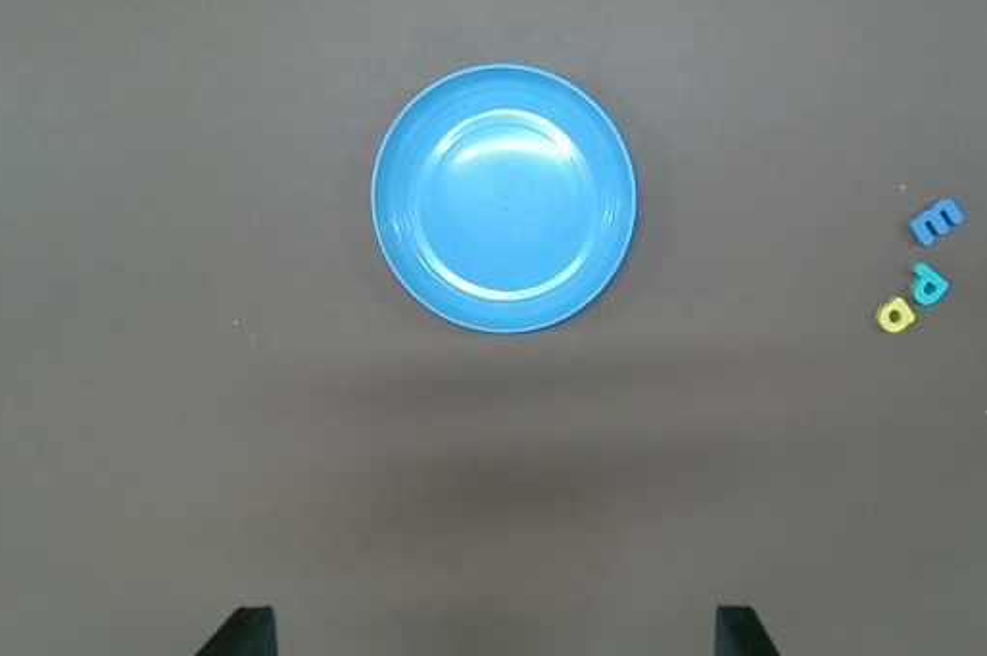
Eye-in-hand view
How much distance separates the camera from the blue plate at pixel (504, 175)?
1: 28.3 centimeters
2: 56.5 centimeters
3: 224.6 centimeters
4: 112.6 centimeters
2: 56.5 centimeters
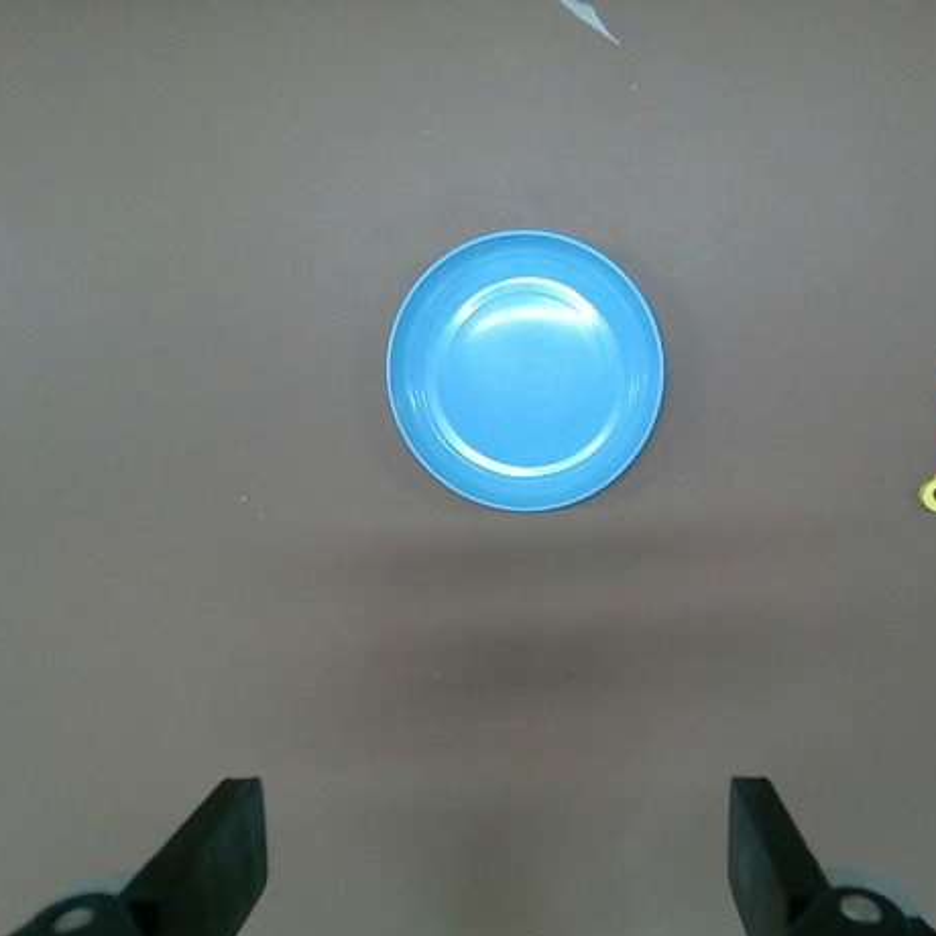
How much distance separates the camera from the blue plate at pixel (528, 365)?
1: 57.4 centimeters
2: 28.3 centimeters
1: 57.4 centimeters
